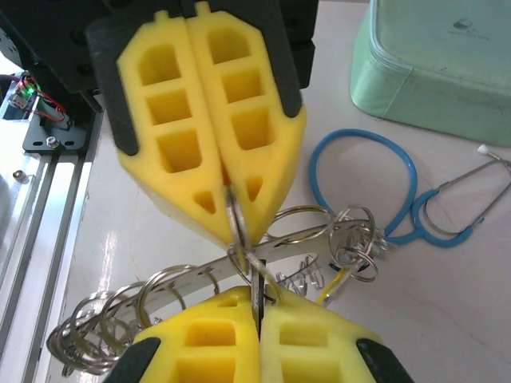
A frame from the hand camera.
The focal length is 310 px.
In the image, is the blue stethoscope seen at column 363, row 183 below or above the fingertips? above
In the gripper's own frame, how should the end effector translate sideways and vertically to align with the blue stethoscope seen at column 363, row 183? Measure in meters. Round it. 0.13m to the right, 0.09m down
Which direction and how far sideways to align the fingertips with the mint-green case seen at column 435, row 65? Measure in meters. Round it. 0.21m to the right
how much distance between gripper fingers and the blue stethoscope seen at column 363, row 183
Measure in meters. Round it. 0.32m
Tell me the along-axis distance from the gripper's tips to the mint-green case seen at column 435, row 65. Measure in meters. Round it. 0.34m
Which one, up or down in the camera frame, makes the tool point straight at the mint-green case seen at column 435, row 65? up
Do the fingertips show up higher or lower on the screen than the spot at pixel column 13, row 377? higher
